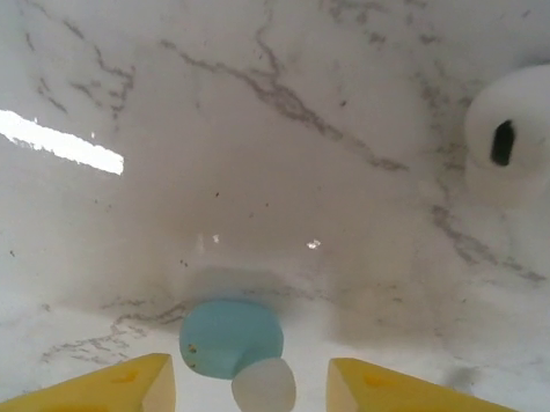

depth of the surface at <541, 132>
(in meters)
0.064 meters or so.
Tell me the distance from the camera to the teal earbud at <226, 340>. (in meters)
That's 0.089 meters.
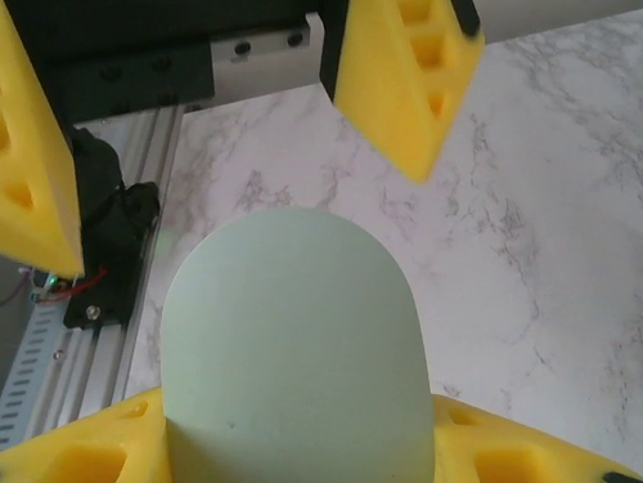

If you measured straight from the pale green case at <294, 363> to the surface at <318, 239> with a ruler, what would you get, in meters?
I'd say 0.019 meters.
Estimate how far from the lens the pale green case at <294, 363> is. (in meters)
Around 0.073 meters.
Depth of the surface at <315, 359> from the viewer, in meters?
About 0.074 meters.
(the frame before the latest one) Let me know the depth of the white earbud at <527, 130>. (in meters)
0.064 meters from the camera.
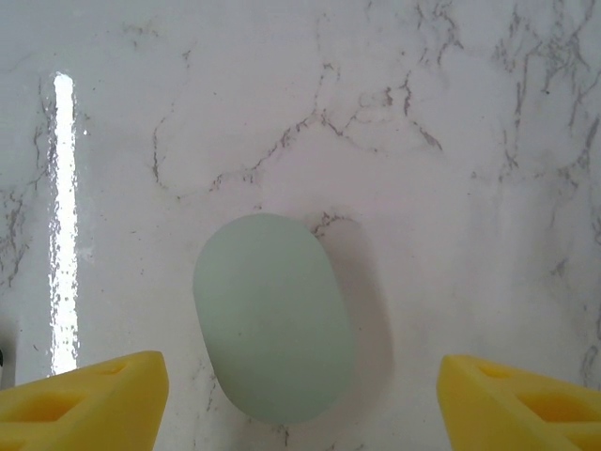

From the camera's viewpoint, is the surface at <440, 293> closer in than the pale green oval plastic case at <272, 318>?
Nope.
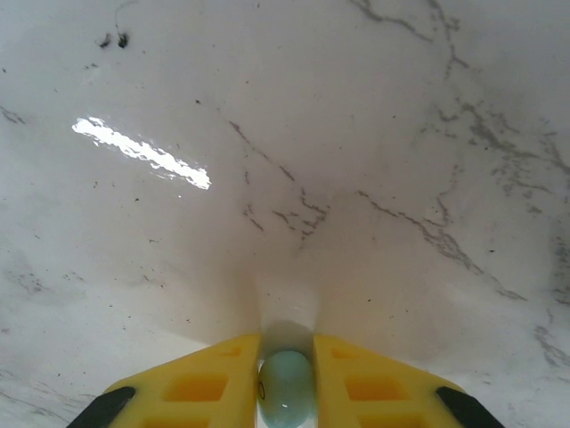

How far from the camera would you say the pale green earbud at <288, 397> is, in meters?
Depth: 0.084 meters.
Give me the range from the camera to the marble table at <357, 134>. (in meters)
Around 0.063 meters.
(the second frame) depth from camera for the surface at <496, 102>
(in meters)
Its depth is about 0.589 meters.
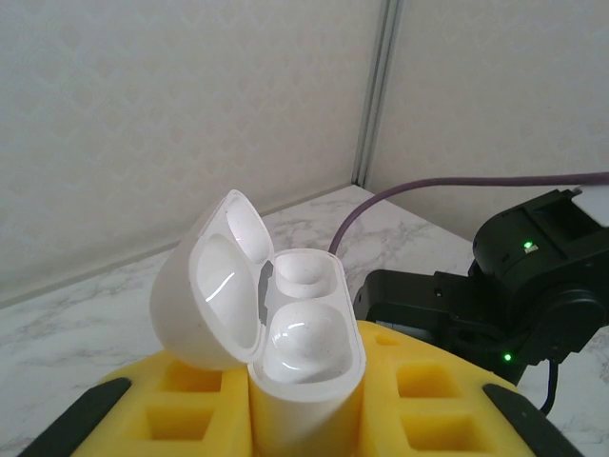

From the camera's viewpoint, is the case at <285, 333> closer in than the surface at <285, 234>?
Yep.
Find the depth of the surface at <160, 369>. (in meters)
The surface at <160, 369> sits about 0.066 meters away.
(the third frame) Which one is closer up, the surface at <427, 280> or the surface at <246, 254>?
I'd say the surface at <246, 254>.
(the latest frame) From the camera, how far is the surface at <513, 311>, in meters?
The surface at <513, 311> sits about 0.215 meters away.
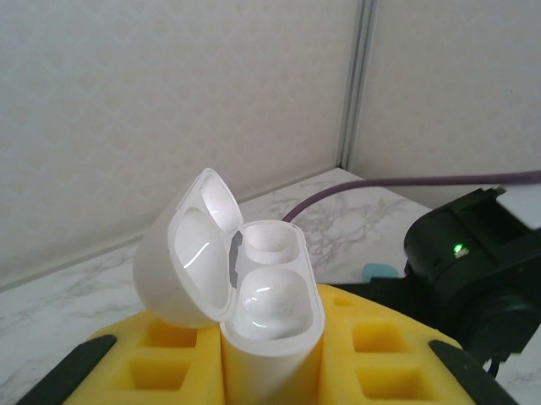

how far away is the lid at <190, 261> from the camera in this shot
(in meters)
I'd say 0.067 meters.
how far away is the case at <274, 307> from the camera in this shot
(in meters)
The depth is 0.072 meters.
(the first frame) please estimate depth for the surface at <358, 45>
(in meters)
About 0.073 meters from the camera.
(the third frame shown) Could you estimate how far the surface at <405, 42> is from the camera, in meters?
Looks like 0.135 meters.
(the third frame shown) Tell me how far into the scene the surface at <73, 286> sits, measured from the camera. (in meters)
0.125 meters, roughly.
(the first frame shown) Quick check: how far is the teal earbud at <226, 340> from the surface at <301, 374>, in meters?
Roughly 0.028 meters in a straight line.
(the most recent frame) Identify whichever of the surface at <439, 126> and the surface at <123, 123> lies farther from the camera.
The surface at <439, 126> is further away.
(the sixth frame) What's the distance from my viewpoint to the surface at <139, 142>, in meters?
I'd say 0.602 meters.
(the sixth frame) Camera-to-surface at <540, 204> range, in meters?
Looks like 0.188 meters.
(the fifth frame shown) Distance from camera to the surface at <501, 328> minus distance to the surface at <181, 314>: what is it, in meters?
The gap is 0.170 meters.
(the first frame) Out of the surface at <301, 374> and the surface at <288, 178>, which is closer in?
The surface at <288, 178>.
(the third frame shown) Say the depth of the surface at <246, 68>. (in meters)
It's 0.133 meters away.
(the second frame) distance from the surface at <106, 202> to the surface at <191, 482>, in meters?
About 0.481 meters.
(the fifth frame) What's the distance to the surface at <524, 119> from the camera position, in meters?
0.698 meters or so.
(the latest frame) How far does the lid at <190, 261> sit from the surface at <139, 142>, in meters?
It's about 0.591 meters.
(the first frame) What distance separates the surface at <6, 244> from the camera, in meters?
About 0.092 meters.
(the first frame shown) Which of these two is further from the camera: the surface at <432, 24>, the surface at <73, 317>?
It would be the surface at <73, 317>.
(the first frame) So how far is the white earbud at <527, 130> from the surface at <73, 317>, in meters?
~0.096 meters
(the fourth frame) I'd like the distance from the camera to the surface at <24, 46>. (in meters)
It's roughly 0.060 meters from the lens.
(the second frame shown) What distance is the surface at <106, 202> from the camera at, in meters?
0.497 meters from the camera.
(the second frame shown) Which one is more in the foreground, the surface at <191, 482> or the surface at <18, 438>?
The surface at <191, 482> sits closer.
